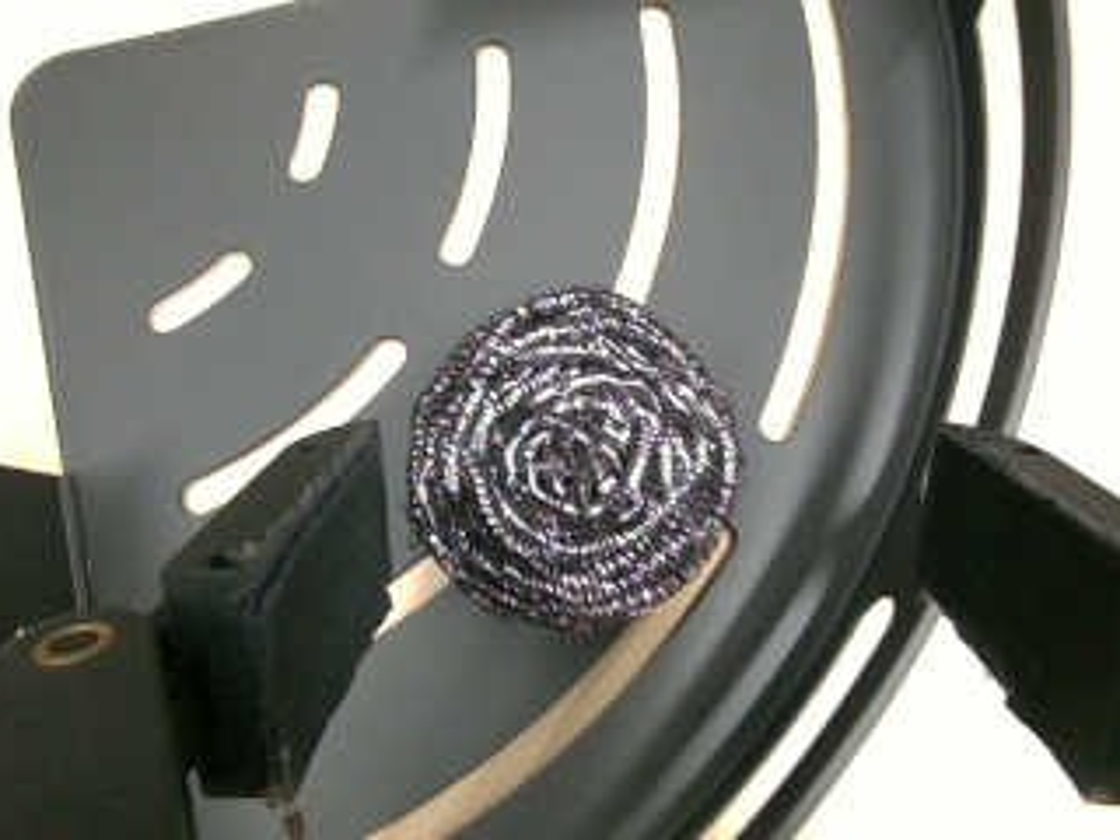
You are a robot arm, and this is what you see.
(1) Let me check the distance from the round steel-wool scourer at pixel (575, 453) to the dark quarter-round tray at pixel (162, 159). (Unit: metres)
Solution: 0.129 metres
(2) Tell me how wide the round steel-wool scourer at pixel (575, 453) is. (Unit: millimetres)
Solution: 57 millimetres
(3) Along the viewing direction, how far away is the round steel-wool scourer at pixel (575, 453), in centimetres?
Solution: 12.3 centimetres
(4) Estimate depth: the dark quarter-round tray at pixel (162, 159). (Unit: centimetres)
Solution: 17.5 centimetres
